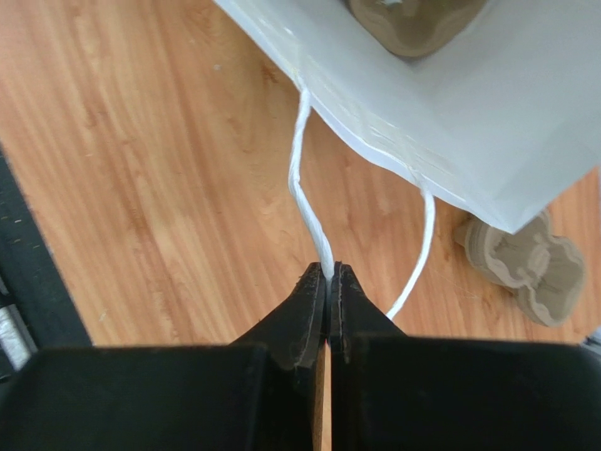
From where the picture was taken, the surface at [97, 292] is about 32.3 cm away.
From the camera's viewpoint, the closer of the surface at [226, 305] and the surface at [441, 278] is the surface at [226, 305].
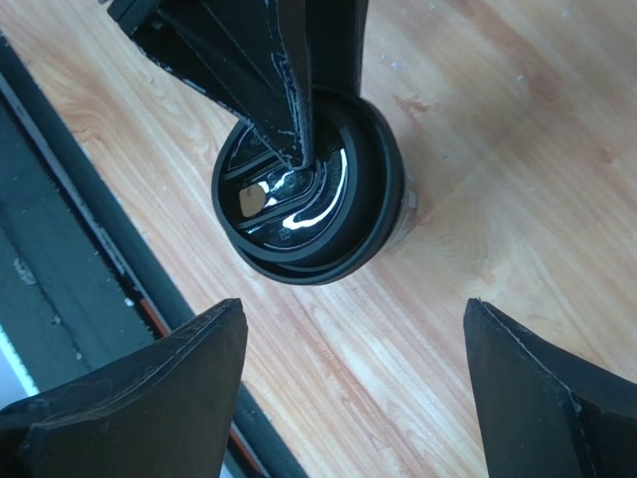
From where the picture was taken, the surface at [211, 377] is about 11.7 cm away.
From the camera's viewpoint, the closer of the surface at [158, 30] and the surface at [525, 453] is the surface at [525, 453].
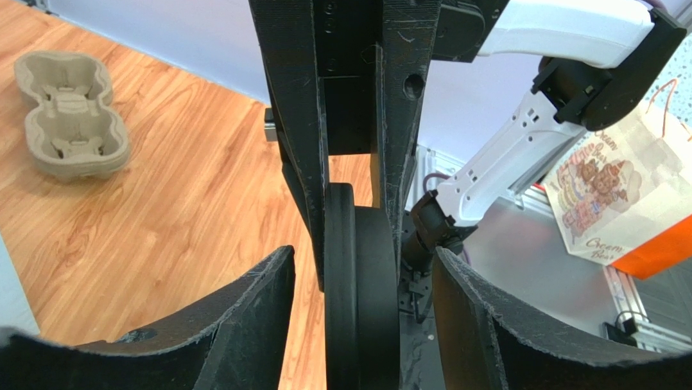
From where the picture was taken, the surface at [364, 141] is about 18.8 cm away.
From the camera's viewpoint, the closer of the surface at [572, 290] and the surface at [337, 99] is the surface at [337, 99].
